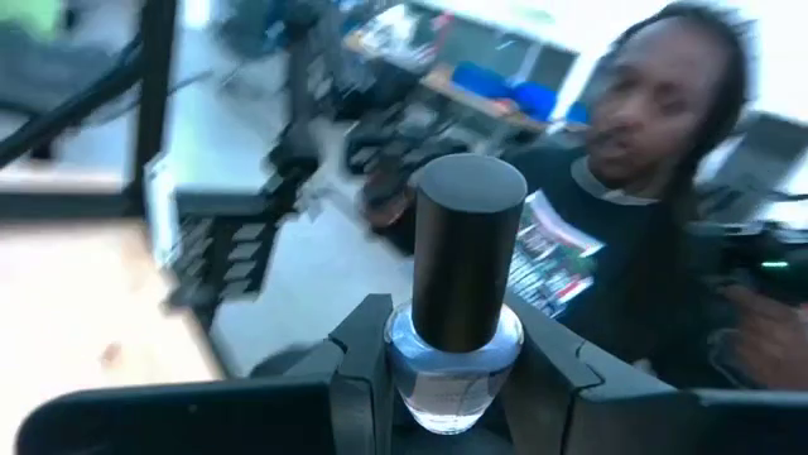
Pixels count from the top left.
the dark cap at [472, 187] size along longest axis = 4 centimetres
